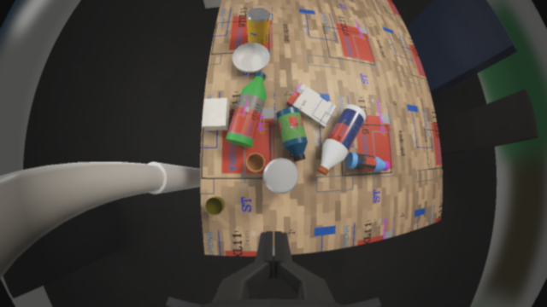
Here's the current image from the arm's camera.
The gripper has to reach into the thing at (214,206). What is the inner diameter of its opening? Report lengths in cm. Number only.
4.4
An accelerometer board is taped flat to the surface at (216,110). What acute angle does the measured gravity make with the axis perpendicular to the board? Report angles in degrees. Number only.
0
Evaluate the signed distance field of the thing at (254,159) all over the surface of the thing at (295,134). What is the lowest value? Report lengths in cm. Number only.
5.9
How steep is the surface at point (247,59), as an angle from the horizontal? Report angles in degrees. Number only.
1
